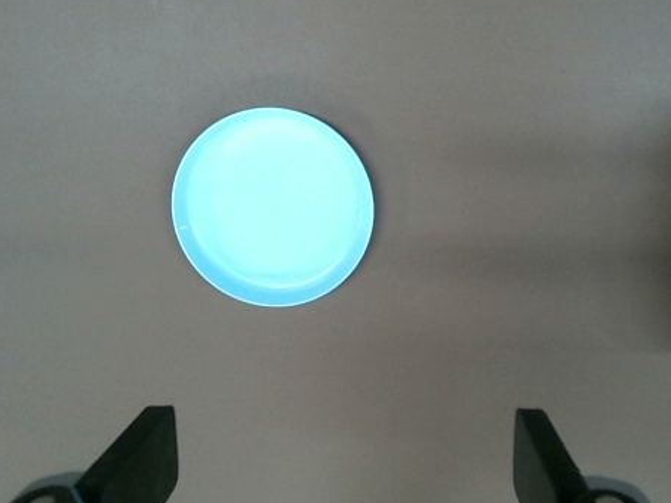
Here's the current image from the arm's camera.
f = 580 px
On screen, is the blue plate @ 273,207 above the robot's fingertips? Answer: Yes.
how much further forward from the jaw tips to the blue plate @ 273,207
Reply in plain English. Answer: The axial distance from the jaws to the blue plate @ 273,207 is 38.1 centimeters.
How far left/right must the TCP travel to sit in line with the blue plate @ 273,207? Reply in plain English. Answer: Relative to the jaws, the side-to-side position of the blue plate @ 273,207 is 9.1 centimeters to the left.
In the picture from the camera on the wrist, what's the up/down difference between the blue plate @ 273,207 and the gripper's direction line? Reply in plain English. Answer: Viewed through the wrist-mounted camera, the blue plate @ 273,207 is displaced vertically from the gripper's boresight by 4.4 centimeters up.
